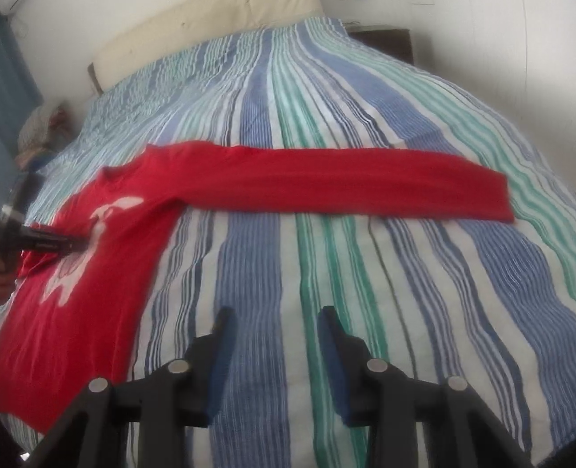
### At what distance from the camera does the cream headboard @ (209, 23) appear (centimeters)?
122.7 centimeters.

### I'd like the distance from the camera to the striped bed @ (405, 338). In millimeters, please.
147 millimeters.

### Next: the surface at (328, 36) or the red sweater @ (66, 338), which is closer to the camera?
The red sweater @ (66, 338).

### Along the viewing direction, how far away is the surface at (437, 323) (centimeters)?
14.6 centimeters.

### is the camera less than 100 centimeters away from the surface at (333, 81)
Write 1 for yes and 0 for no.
1

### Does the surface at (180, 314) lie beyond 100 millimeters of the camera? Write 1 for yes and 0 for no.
1

